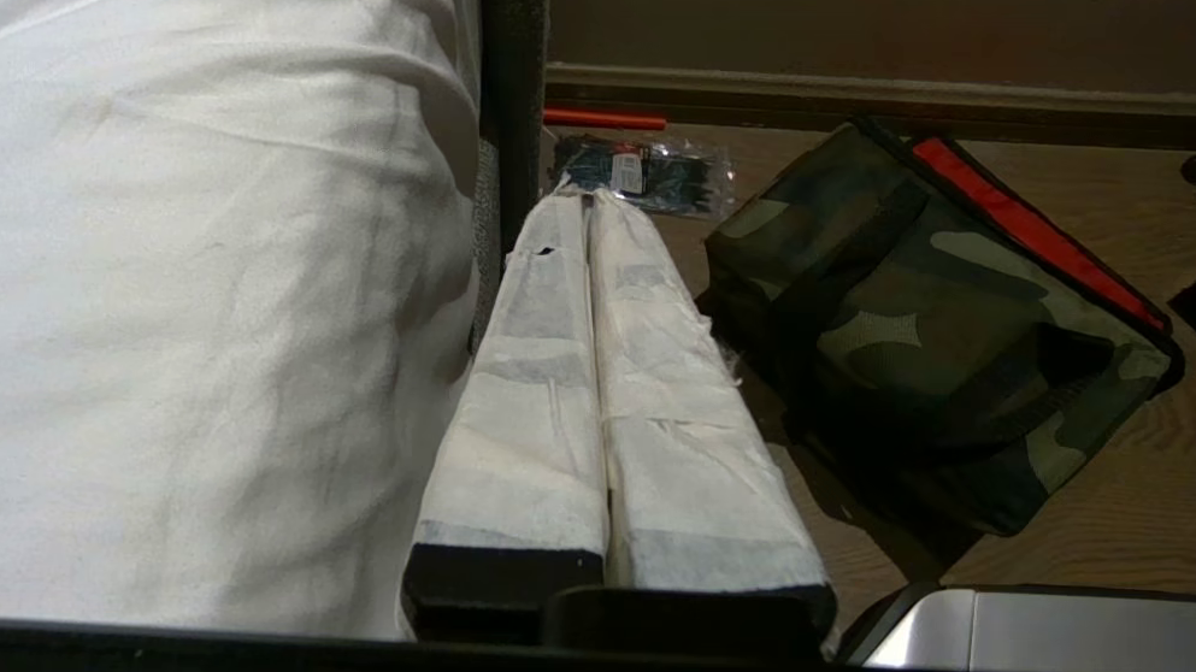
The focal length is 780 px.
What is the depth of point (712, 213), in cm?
87.8
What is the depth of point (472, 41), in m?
0.419
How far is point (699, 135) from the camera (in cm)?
92.7
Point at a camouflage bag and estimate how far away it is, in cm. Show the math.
Location: (960, 354)
Opposite edges: (789, 169), (1075, 471)
Span in pixels = sqrt((1075 - 789)**2 + (471 - 169)**2) = 416 px
True span ~ 29.9 cm
Distance = focal length * true span / span in pixels = 780 * 29.9 / 416 = 56.1 cm
